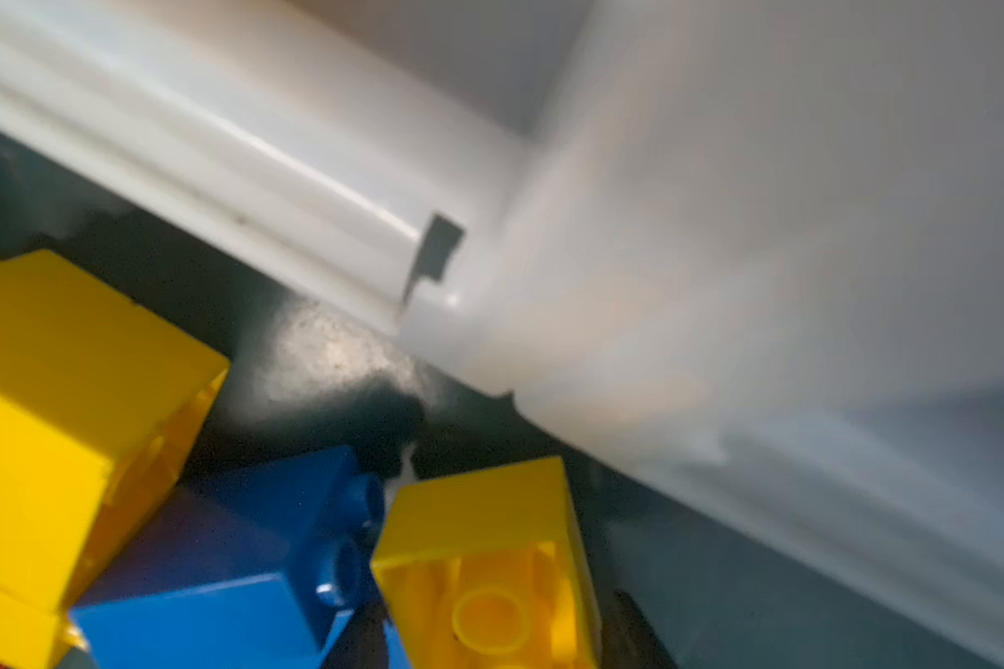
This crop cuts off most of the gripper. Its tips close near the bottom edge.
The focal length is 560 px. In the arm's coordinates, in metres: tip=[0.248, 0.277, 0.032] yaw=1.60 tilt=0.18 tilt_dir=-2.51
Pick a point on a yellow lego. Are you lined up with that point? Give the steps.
Yellow lego: at (482, 572)
Going straight down, the gripper lands at: (474, 633)
Gap right in the image ≈ 0.001 m
Gap up in the image ≈ 0.014 m
Image right, in the arm's axes = (cos(yaw), sin(yaw)) = (cos(1.60), sin(1.60)) = (-0.029, 1.000)
Image up, in the arm's axes = (-sin(yaw), cos(yaw)) = (-1.000, -0.029)
Move = gap right * image right + gap up * image up = 0.001 * (-0.029, 1.000) + 0.014 * (-1.000, -0.029) = (-0.014, 0.001) m
New position = tip + move = (0.248, 0.277) + (-0.014, 0.001) = (0.234, 0.278) m
Distance to move = sqrt((-0.014)^2 + 0.001^2) = 0.014 m
Lined up (within 0.02 m)? 0.014 < 0.02, so yes
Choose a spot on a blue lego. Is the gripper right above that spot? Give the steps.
Blue lego: at (229, 586)
Going straight down, the gripper lands at: (474, 633)
Gap right in the image ≈ -0.036 m
Gap up in the image ≈ 0.016 m
Image right, in the arm's axes = (cos(yaw), sin(yaw)) = (cos(1.60), sin(1.60)) = (-0.029, 1.000)
Image up, in the arm's axes = (-sin(yaw), cos(yaw)) = (-1.000, -0.029)
Move = gap right * image right + gap up * image up = -0.036 * (-0.029, 1.000) + 0.016 * (-1.000, -0.029) = (-0.015, -0.036) m
New position = tip + move = (0.248, 0.277) + (-0.015, -0.036) = (0.233, 0.241) m
Distance to move = sqrt((-0.015)^2 + (-0.036)^2) = 0.039 m
Lined up (within 0.02 m)? 0.039 >= 0.02, so no
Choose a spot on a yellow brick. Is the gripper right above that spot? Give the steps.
Yellow brick: at (20, 404)
Going straight down, the gripper lands at: (474, 633)
Gap right in the image ≈ -0.061 m
Gap up in the image ≈ 0.043 m
Image right, in the arm's axes = (cos(yaw), sin(yaw)) = (cos(1.60), sin(1.60)) = (-0.029, 1.000)
Image up, in the arm's axes = (-sin(yaw), cos(yaw)) = (-1.000, -0.029)
Move = gap right * image right + gap up * image up = -0.061 * (-0.029, 1.000) + 0.043 * (-1.000, -0.029) = (-0.041, -0.062) m
New position = tip + move = (0.248, 0.277) + (-0.041, -0.062) = (0.207, 0.215) m
Distance to move = sqrt((-0.041)^2 + (-0.062)^2) = 0.074 m
Lined up (within 0.02 m)? 0.074 >= 0.02, so no
